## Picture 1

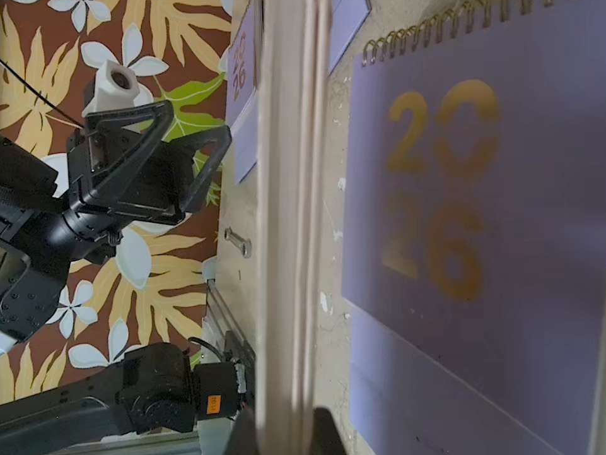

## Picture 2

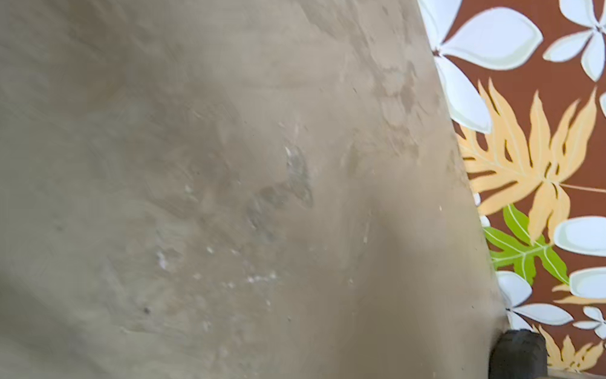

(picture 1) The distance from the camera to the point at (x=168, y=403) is 49.7 centimetres.
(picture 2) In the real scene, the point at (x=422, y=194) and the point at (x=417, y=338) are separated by 13.0 centimetres, point to point.
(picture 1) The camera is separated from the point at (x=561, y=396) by 13.6 centimetres.
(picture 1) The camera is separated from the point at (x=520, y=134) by 14.2 centimetres.
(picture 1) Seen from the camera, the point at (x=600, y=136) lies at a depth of 11.9 centimetres.
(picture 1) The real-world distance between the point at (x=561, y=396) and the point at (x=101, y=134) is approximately 31.6 centimetres.
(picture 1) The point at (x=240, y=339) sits 61.6 centimetres from the camera.
